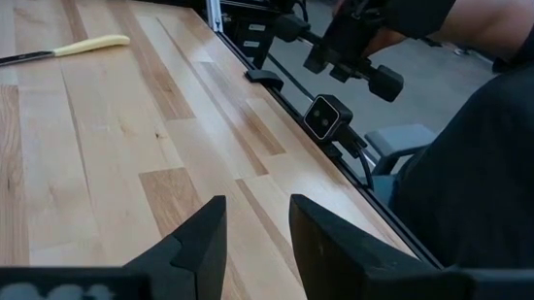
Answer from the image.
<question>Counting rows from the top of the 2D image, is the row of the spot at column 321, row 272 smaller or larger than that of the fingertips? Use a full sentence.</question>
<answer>The row number is larger for the spot at column 321, row 272.</answer>
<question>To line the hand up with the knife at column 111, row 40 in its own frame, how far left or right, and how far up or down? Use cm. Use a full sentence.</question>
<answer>The in-plane displacement from the gripper axis to the knife at column 111, row 40 amounts to 18.1 cm to the left and 5.6 cm up.</answer>
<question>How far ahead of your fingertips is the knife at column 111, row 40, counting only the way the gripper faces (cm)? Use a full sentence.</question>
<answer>The forward distance from the fingertips along the gripper's pointing direction to the knife at column 111, row 40 is 36.5 cm.</answer>
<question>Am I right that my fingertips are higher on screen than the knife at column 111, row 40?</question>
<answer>No.</answer>
